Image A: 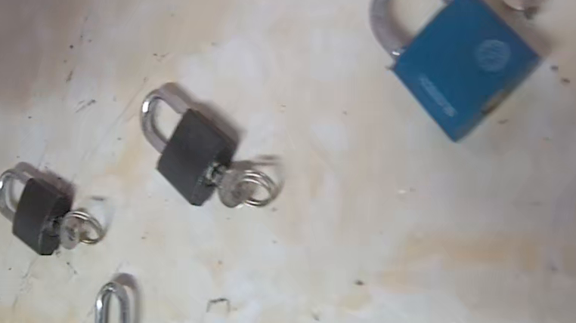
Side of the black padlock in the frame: left.
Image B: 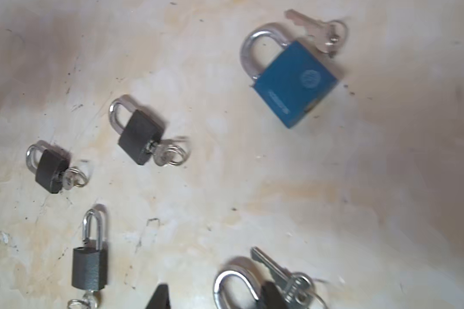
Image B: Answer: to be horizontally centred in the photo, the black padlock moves right.
